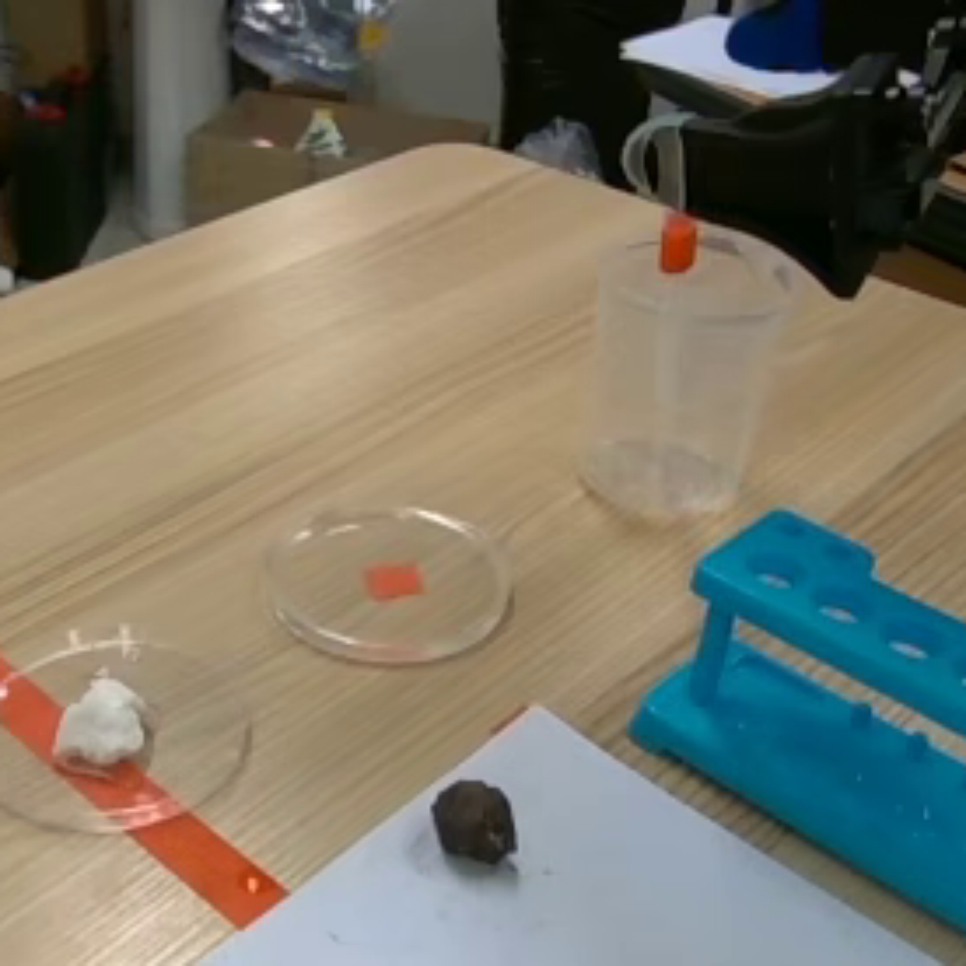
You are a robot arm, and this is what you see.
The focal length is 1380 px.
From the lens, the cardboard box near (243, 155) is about 229.2 cm away.
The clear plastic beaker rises 11.5 cm from the work surface.
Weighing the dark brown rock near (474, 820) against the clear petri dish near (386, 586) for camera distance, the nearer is the dark brown rock.
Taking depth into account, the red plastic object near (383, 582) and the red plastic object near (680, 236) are 16.2 cm apart.
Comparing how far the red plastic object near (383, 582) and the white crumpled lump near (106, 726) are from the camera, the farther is the red plastic object.
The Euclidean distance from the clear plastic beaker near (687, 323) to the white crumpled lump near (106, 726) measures 25.4 cm.
